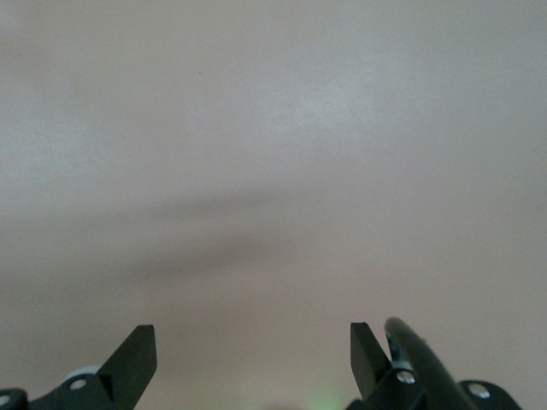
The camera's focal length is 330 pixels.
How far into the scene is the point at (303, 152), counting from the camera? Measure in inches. Approximately 23.5 in.
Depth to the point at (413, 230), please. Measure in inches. Approximately 24.5 in.
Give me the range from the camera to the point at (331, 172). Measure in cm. Approximately 60.3 cm.
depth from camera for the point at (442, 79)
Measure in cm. Approximately 57.1 cm.
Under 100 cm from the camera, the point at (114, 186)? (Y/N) Y.
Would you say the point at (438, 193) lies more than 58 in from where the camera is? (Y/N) N.
